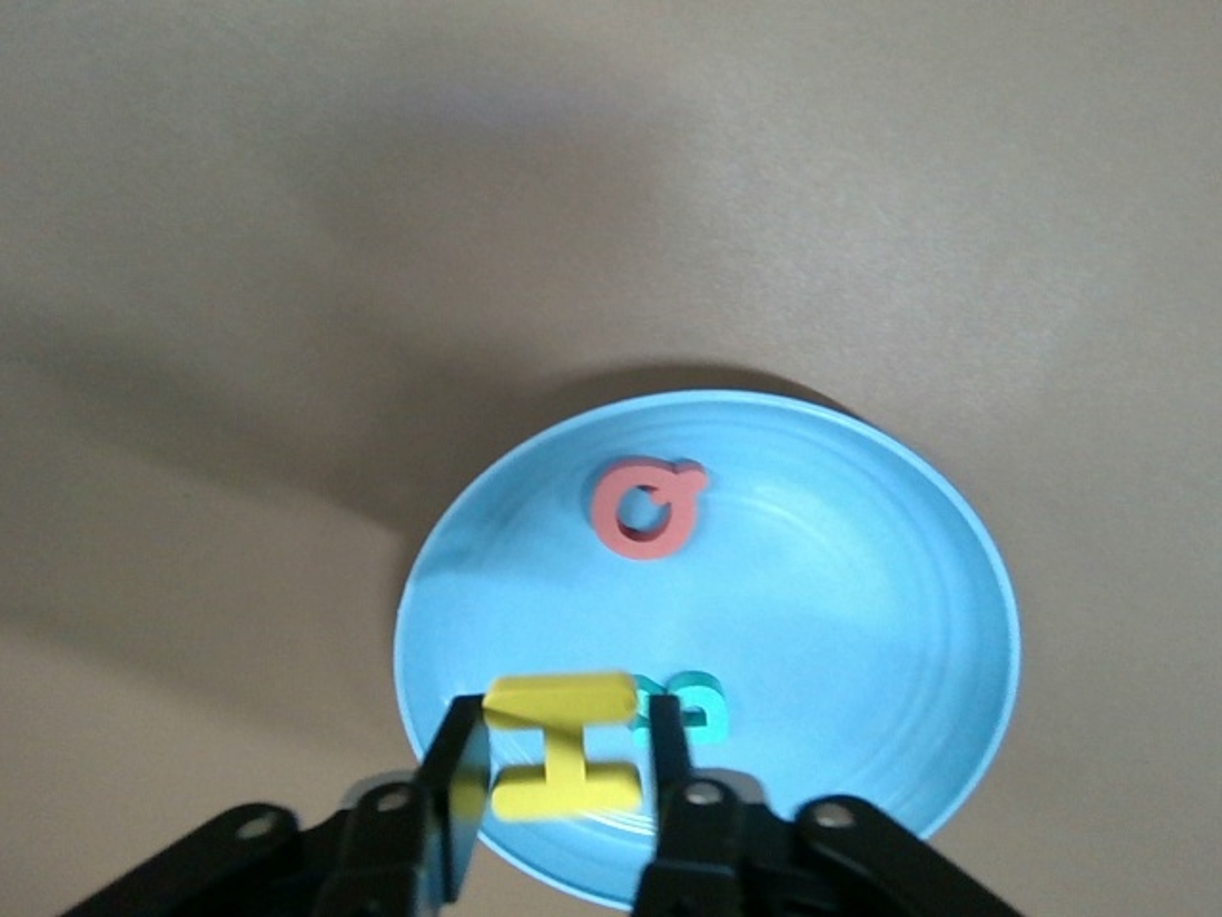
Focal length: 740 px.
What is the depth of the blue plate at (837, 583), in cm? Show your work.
Real span ≈ 18.2 cm
Edge pixels: (424, 545), (1019, 647)
Span in pixels = sqrt((1019 - 424)^2 + (647 - 545)^2) = 604 px
Depth = focal length * real span / span in pixels = 740 * 18.2 / 604 = 22.3 cm
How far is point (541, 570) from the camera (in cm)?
24.4
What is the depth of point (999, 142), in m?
0.203
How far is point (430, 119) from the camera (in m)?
0.205
